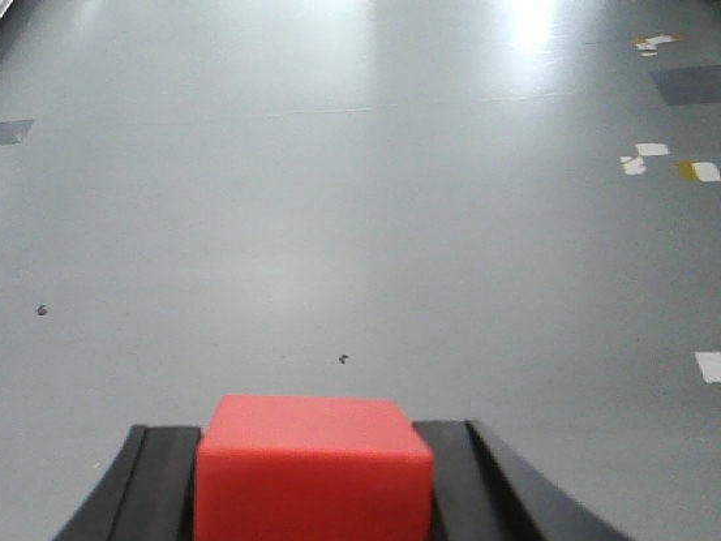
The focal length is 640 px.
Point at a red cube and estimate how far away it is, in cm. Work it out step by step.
Position in the image: (313, 485)
Opposite edges: (196, 511), (429, 511)
Span in pixels = 429 - 196 = 233 px
Actual span ≈ 3.4 cm
Depth = focal length · actual span / span in pixels = 640 · 3.4 / 233 = 9.3 cm
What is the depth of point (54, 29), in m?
2.708
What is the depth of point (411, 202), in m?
1.698
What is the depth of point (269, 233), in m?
1.661
